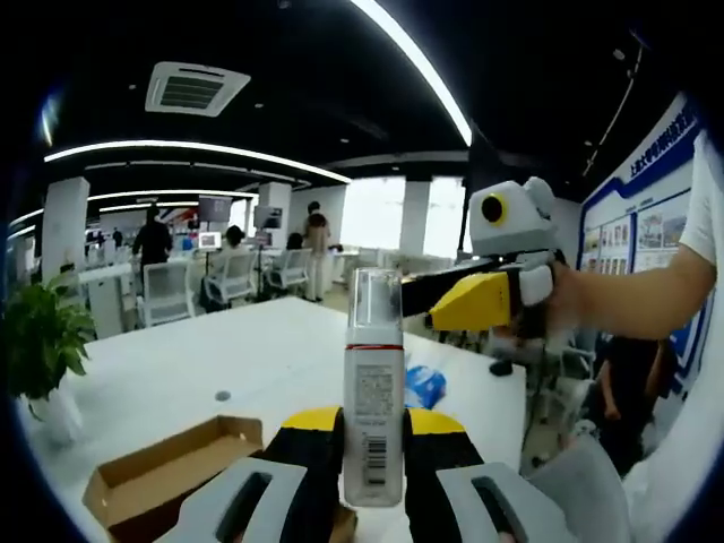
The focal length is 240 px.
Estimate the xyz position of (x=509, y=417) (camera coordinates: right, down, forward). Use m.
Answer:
(0.326, 0.288, 0.454)

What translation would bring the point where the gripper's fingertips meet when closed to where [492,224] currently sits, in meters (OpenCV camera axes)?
(0.108, -0.115, 0.062)

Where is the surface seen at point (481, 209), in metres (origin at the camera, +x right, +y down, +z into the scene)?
(0.098, -0.080, 0.192)

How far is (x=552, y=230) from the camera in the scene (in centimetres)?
16.4

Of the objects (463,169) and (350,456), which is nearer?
(350,456)

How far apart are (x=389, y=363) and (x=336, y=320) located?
932mm

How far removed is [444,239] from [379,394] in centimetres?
490.4

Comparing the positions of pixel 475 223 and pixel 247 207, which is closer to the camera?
pixel 475 223

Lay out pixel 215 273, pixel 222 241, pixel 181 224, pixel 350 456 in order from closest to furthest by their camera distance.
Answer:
pixel 350 456 < pixel 215 273 < pixel 222 241 < pixel 181 224

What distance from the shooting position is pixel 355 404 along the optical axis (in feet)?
0.32

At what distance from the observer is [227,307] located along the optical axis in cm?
240.5

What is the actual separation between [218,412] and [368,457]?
18.56 inches

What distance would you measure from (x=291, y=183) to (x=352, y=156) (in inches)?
98.20

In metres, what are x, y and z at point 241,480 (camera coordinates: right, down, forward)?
(-0.038, 0.052, 0.046)

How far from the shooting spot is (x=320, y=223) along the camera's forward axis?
11.555 ft

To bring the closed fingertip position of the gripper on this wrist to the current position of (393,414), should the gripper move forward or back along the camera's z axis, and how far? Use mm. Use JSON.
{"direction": "back", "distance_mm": 29}

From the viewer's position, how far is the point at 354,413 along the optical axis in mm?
95

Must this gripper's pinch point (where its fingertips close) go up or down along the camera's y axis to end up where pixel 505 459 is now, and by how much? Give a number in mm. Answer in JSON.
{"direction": "down", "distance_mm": 263}

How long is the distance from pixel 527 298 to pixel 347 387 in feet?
0.37

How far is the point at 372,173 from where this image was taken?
197.99 inches

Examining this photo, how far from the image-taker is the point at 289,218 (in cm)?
622.8

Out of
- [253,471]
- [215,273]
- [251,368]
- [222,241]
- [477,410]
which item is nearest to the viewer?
[253,471]

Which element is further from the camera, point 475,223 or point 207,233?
point 207,233

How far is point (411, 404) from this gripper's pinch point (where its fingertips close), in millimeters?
376

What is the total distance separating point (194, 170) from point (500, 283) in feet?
20.23

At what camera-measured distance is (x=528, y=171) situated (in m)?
2.93

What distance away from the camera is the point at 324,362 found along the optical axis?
26.24 inches
